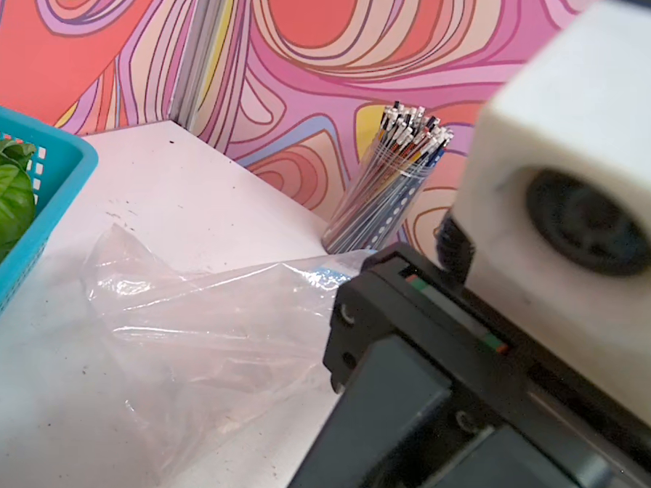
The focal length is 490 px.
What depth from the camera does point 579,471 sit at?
4.26 inches

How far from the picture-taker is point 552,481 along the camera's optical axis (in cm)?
10.6

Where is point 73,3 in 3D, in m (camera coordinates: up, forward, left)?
(0.280, 0.590, 0.314)

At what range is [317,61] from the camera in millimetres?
788

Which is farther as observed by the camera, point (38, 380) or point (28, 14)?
point (28, 14)

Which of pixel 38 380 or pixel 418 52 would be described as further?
pixel 418 52

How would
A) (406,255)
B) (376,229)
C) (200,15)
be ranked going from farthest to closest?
(200,15), (376,229), (406,255)

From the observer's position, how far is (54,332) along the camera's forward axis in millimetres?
364

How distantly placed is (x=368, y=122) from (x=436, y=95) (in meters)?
0.096

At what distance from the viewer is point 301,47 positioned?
2.598 feet

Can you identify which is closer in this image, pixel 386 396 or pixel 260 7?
pixel 386 396

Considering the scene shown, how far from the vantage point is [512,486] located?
10.6cm

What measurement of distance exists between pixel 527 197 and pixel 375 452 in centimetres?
6.5

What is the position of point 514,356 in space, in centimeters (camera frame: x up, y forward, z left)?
(-2.7, 13.0, -4.4)

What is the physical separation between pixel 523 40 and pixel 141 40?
507 mm

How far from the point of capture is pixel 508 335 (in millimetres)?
134

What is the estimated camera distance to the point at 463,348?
129 millimetres

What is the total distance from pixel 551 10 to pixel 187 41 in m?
0.509

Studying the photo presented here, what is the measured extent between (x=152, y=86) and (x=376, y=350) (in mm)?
779

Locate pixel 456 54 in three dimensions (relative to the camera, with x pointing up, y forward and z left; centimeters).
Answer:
(22.3, 72.1, -15.7)

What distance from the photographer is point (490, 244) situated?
0.088 m

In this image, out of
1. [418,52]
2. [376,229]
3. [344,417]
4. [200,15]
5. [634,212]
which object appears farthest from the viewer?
[200,15]

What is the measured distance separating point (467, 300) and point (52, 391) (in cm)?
30.9
